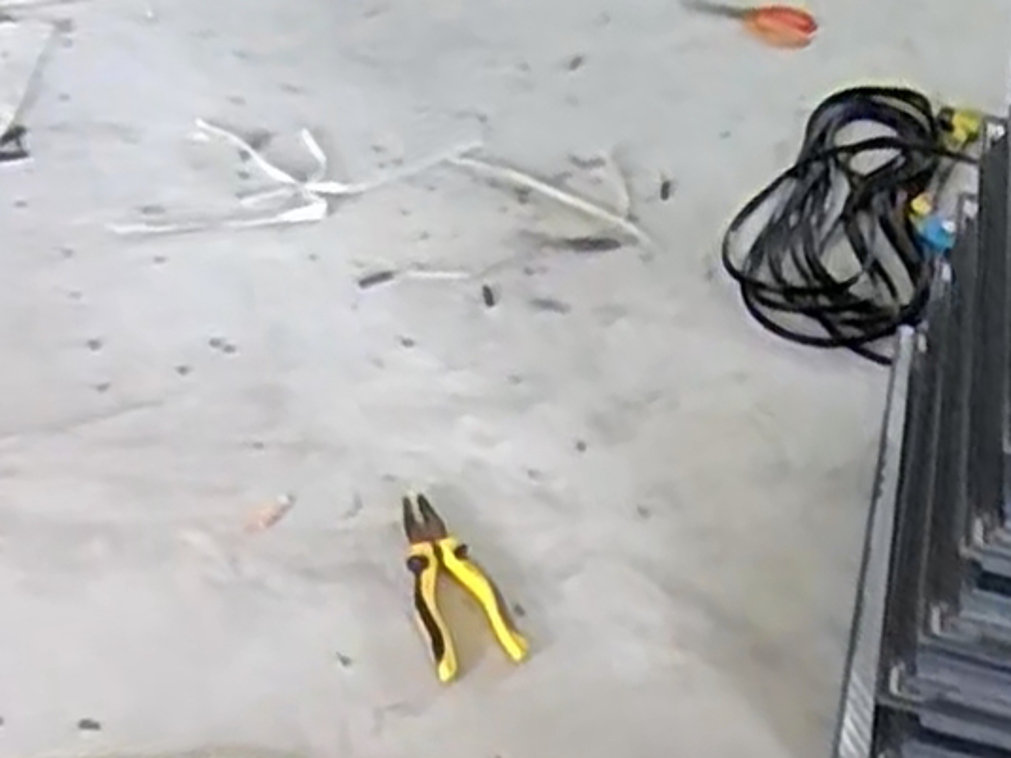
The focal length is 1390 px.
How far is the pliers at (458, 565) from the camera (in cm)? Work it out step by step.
Opposite edges: (402, 506), (459, 664)
Real span across the view ≈ 13.9 cm
Span in the image = sqrt((459 - 402)^2 + (664 - 506)^2) = 168 px
Distance = focal length * real span / span in the image = 1390 * 13.9 / 168 = 115.0 cm
